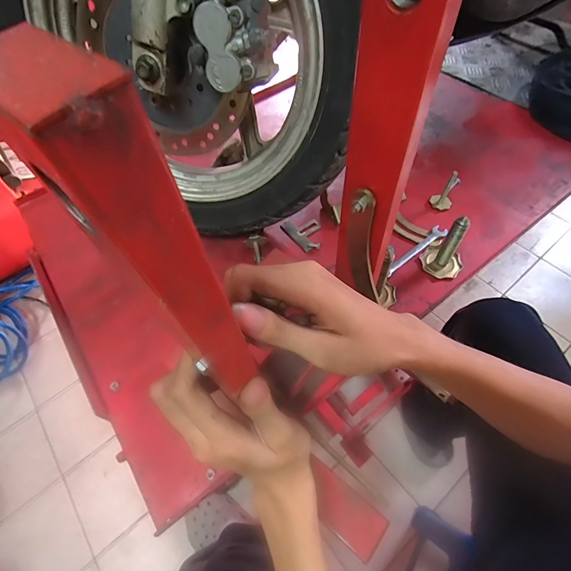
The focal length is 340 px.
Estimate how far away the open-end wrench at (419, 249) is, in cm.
48.9
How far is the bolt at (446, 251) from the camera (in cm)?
44.8
